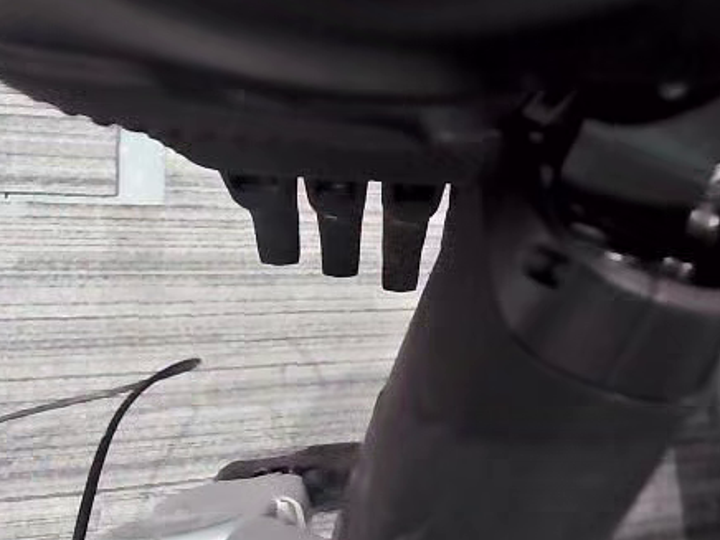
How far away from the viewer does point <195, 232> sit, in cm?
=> 66.4 cm.
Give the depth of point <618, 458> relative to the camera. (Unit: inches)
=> 2.6 in.
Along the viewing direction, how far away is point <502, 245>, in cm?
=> 6.0 cm.
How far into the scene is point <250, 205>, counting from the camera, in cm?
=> 11.3 cm.
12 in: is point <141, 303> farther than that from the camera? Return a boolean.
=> True
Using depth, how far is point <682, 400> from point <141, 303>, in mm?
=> 655 mm.
